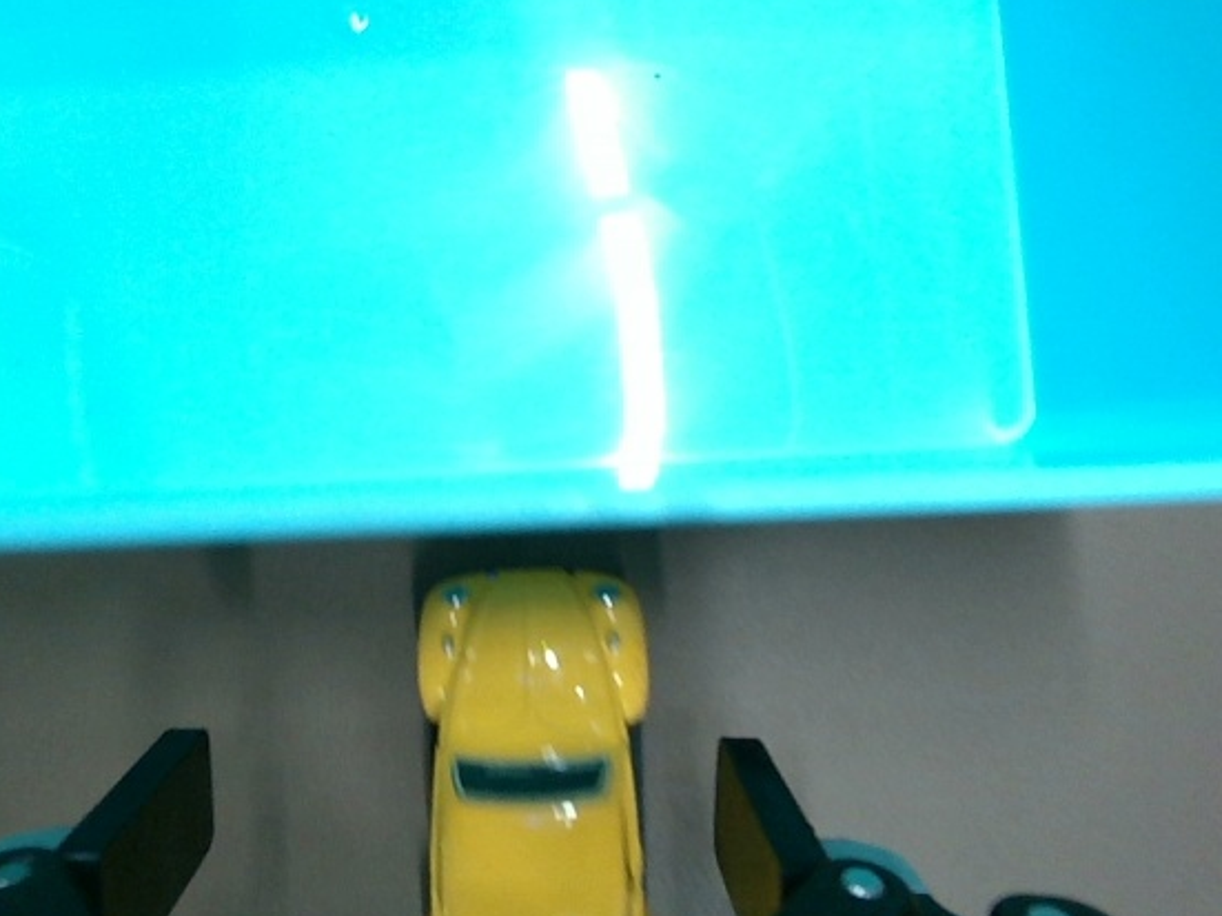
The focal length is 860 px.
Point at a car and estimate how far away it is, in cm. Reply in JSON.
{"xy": [537, 781], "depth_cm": 16.1}
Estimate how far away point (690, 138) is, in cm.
19.6
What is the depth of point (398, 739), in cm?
19.1
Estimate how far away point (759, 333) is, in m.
0.191
